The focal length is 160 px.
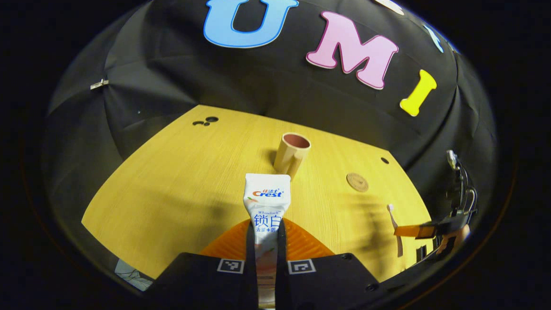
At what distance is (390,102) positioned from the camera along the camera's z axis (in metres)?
0.49

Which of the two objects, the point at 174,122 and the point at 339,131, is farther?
the point at 339,131

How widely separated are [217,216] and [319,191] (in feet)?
0.86

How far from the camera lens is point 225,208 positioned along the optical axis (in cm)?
28.4

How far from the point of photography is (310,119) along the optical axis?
2.107ft

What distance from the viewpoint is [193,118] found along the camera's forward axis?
536mm

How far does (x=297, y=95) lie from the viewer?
1.847ft

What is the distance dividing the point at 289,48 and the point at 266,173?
489 millimetres

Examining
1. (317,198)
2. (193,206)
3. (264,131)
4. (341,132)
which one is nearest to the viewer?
(193,206)

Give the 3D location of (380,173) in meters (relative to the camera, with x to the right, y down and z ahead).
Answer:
(0.440, 0.087, 0.520)

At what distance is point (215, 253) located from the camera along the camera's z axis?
74 millimetres

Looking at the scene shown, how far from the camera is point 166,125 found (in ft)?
1.94

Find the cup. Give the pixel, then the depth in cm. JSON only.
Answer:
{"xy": [293, 151], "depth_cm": 35.5}

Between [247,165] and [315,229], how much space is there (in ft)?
0.83

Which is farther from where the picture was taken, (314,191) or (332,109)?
(332,109)

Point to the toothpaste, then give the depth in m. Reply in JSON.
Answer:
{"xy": [266, 203], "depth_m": 0.136}

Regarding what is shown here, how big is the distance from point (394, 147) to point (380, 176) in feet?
1.18

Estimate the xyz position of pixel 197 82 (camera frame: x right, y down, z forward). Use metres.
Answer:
(-0.333, -0.361, 0.528)

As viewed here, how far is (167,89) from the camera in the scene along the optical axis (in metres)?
0.50
